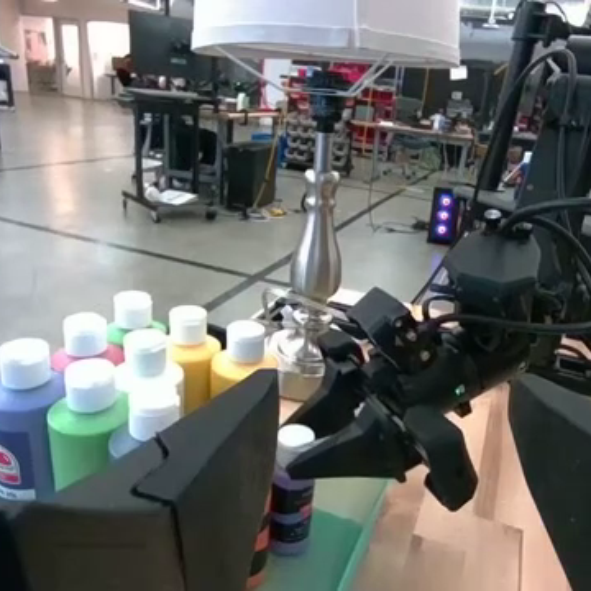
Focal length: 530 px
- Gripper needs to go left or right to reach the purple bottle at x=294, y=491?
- From what I can see, left.
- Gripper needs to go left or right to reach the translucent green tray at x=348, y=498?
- From what I can see, left.
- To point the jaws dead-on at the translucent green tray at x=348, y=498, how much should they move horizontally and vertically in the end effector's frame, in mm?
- The gripper should go 10 mm left and 268 mm down.
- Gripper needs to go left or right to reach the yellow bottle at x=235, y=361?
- From what I can see, left.
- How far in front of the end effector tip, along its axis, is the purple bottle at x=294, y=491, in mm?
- 212 mm along the approach axis.
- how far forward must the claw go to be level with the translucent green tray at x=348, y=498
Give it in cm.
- The translucent green tray at x=348, y=498 is 28 cm ahead.
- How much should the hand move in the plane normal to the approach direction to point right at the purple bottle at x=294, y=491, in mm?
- Aligning the claw with the purple bottle at x=294, y=491 in the end effector's frame takes 49 mm left and 201 mm down.
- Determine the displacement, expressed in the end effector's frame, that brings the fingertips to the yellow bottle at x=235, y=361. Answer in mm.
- Measured from the fingertips in the gripper frame, the yellow bottle at x=235, y=361 lies 92 mm left, 116 mm down and 248 mm forward.
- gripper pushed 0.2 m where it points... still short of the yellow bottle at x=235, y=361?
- yes
